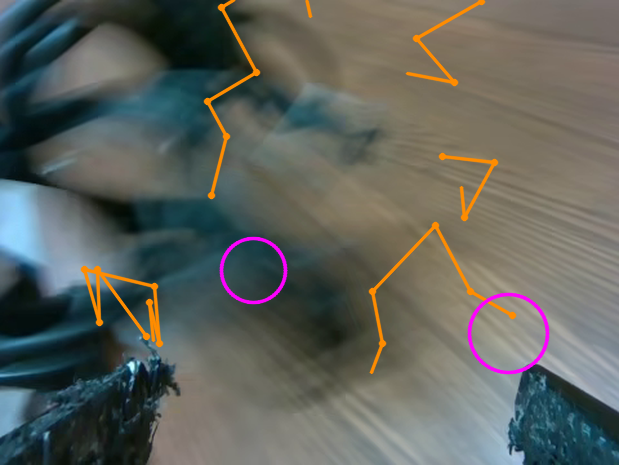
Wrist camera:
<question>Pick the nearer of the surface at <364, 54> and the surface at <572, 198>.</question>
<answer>surface at <572, 198></answer>
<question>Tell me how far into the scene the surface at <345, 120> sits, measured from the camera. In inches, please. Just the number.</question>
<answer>25.3</answer>
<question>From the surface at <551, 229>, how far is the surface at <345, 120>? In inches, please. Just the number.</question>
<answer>13.8</answer>
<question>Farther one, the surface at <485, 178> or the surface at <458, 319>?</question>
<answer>surface at <485, 178></answer>
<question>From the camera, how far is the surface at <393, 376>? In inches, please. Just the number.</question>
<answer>14.5</answer>
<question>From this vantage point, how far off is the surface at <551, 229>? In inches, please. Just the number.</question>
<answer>15.6</answer>
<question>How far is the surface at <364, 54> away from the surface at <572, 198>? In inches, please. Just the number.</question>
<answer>18.7</answer>
